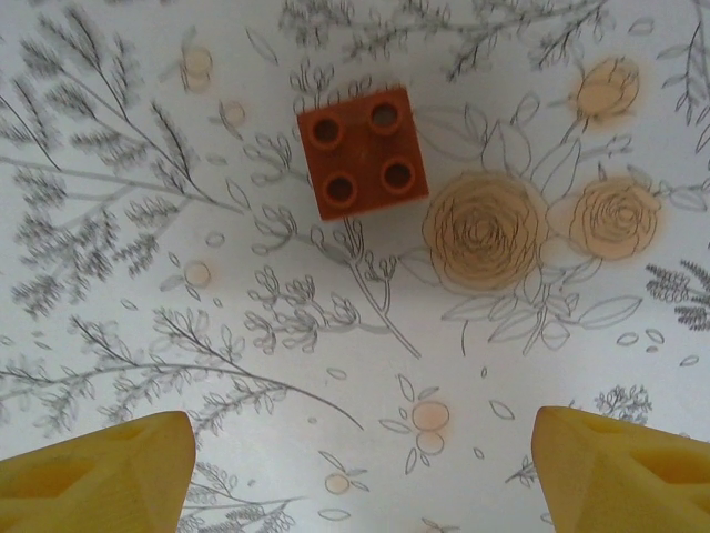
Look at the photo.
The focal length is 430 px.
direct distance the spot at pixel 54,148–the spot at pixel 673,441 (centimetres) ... 18.7
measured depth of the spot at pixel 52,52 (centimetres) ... 14.2
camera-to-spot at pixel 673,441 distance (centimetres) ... 7.3
